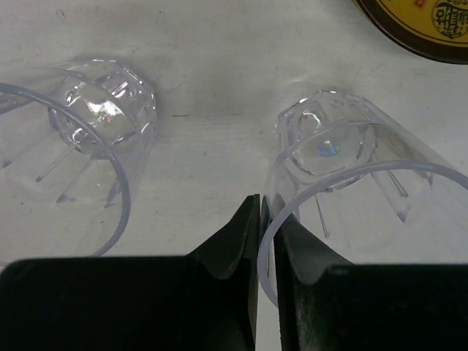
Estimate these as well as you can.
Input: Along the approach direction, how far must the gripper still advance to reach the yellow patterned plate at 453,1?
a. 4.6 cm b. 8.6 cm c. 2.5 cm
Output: b.
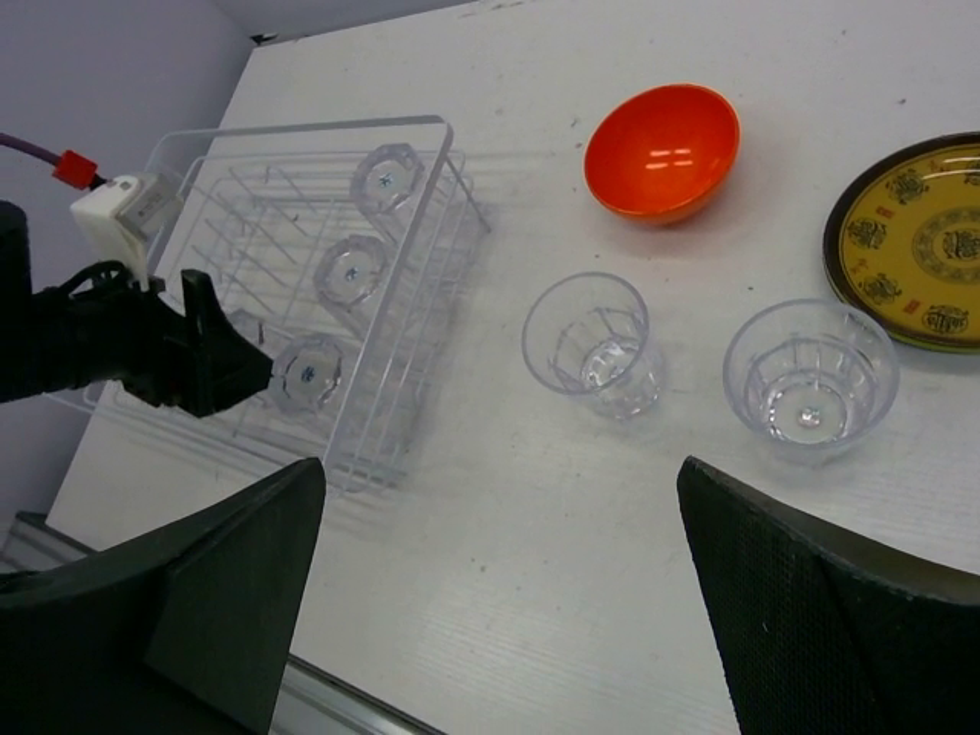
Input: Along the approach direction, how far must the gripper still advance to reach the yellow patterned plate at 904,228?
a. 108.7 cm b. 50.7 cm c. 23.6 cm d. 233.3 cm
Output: c.
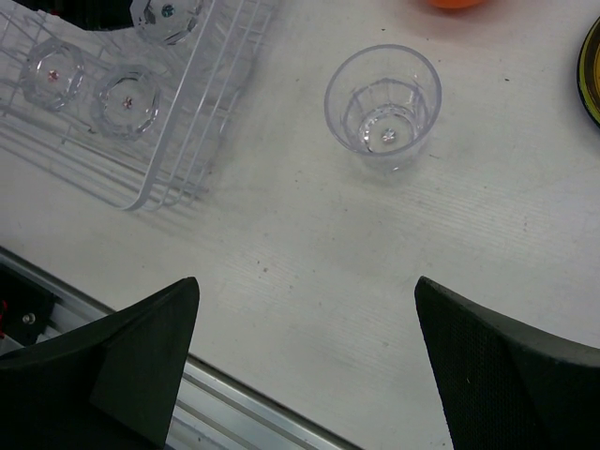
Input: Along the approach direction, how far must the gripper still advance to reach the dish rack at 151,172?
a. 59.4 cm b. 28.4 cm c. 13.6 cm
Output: c.
